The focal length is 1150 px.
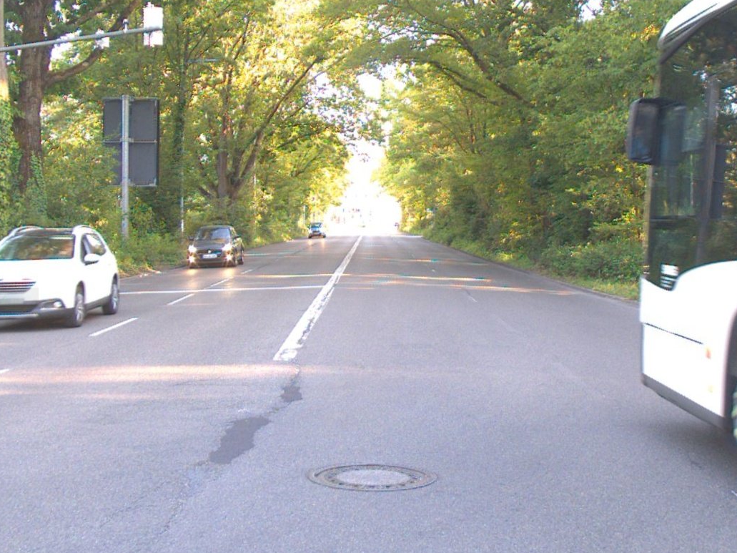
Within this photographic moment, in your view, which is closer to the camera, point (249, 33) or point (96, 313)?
point (96, 313)

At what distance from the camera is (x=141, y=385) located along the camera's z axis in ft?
36.6

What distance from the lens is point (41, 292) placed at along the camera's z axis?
59.9ft

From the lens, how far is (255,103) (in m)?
68.7

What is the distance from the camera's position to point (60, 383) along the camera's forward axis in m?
11.3

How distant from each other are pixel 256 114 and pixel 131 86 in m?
18.2

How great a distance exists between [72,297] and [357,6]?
27.9 meters

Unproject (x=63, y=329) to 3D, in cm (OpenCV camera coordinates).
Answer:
(-471, 77, 1801)

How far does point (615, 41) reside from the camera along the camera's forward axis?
2828 cm

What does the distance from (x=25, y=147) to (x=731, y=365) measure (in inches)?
1075

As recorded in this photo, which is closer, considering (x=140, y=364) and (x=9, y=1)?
(x=140, y=364)

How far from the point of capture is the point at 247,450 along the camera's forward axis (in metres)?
7.68

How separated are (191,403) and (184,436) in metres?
1.69

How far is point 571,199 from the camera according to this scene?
35552 mm

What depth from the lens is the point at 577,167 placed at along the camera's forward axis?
3288cm

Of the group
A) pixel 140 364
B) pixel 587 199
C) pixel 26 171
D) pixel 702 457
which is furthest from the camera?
pixel 587 199

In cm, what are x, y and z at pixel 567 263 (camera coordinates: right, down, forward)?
(565, -34, 3270)

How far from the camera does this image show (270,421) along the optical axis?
28.8ft

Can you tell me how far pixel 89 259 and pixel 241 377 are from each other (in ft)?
27.8

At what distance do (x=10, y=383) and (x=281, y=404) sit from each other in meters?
3.31

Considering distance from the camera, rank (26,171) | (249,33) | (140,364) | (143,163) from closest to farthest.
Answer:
(140,364) < (26,171) < (143,163) < (249,33)

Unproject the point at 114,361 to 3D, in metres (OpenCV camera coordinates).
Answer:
(-2.86, 0.91, 13.13)

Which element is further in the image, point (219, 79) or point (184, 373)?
point (219, 79)
